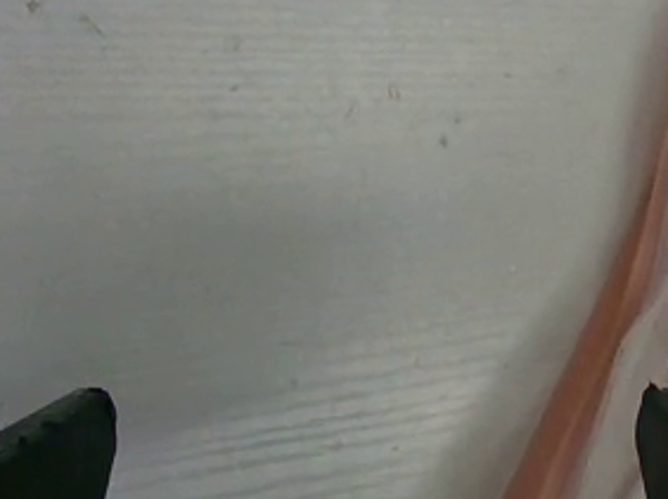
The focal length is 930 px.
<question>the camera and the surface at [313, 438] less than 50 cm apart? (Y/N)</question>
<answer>Y.</answer>
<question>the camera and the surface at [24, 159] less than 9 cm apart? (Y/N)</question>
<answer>N.</answer>
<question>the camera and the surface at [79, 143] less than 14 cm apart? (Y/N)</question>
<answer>N.</answer>
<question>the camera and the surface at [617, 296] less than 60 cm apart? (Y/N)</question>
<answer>Y.</answer>
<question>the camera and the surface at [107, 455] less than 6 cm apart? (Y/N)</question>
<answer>N.</answer>
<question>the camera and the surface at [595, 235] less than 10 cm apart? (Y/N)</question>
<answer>N.</answer>
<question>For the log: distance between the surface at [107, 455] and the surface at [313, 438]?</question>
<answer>9.3 cm.</answer>
